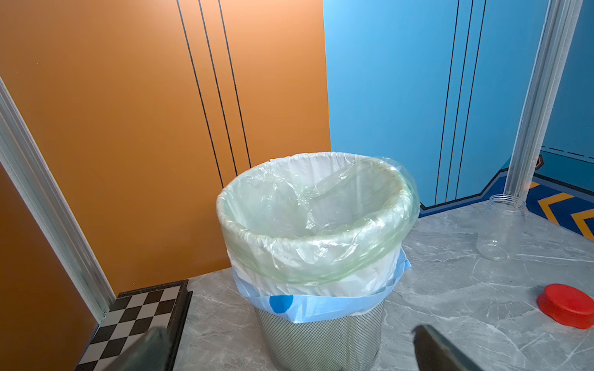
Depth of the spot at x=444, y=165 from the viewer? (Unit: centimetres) ~74.9 cm
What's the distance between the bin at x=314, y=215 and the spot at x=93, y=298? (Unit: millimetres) ~557 mm
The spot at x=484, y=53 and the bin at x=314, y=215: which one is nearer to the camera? the bin at x=314, y=215
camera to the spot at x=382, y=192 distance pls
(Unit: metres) ~0.388 m
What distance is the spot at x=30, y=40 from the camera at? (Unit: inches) ~17.2 in
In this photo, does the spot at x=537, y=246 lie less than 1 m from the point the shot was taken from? yes
